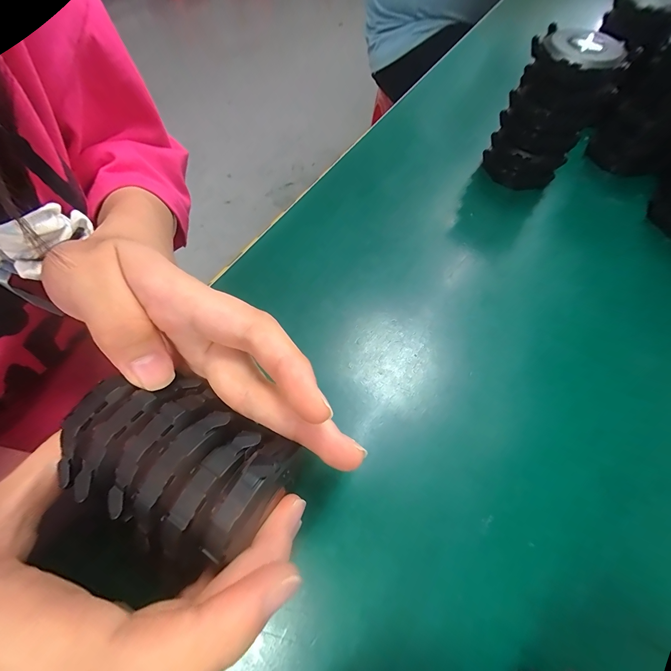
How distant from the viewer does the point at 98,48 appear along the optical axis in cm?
20.3

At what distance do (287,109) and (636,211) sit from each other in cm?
184.3

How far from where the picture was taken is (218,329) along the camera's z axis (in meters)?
0.11

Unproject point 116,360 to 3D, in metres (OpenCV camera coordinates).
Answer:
(-0.083, 0.009, 0.116)

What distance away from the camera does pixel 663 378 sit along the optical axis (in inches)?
12.68

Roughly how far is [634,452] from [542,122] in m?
0.41

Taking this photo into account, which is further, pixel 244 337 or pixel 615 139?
pixel 615 139

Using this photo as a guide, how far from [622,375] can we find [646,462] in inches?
4.45

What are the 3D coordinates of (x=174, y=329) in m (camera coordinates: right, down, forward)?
(-0.062, -0.002, 0.118)

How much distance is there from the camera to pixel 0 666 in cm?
6.9

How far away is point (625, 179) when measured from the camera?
249mm

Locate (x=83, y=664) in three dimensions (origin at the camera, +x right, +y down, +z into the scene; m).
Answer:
(-0.056, 0.073, 0.068)

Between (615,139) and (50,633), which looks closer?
(50,633)

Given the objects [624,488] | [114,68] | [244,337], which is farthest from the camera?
[624,488]

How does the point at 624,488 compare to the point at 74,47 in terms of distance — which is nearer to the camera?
the point at 74,47

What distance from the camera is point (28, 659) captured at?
68 millimetres

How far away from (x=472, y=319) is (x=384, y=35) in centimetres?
72.6

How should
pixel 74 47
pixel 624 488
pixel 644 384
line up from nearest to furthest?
pixel 74 47 → pixel 644 384 → pixel 624 488

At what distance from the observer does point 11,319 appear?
0.617 feet

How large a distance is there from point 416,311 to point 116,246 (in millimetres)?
550

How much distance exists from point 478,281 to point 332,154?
1.35 metres

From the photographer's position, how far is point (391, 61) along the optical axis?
805 millimetres

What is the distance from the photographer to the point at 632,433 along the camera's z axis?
37.6 centimetres
